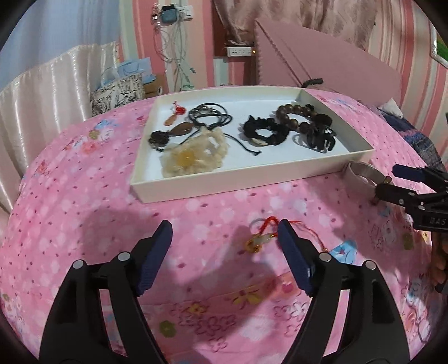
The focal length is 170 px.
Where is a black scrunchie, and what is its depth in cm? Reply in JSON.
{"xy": [280, 132], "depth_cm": 24.6}
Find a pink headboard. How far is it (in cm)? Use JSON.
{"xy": [293, 53], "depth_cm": 78.3}
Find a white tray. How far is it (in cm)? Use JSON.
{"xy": [240, 97], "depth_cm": 34.2}
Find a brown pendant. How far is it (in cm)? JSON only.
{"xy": [184, 128], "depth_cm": 26.0}
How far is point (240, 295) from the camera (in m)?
0.113
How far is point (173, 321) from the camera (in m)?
0.096
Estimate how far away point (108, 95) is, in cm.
49.8
